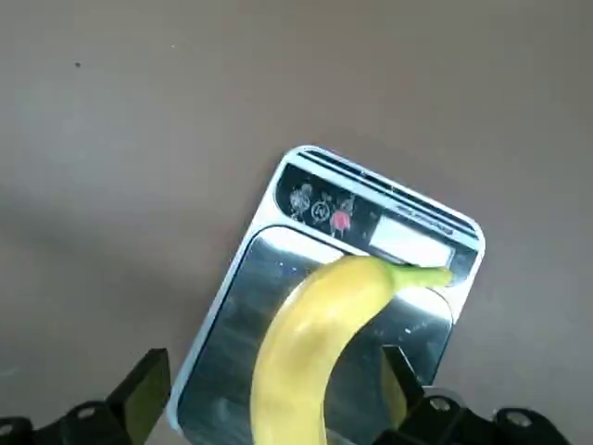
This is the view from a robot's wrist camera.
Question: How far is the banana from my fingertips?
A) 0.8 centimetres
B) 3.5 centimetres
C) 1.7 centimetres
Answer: B)

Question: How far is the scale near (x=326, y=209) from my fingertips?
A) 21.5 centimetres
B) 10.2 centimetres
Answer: B)

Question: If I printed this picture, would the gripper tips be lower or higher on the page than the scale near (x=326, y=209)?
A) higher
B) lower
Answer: B)

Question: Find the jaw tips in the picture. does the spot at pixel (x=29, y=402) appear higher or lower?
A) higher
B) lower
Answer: B)

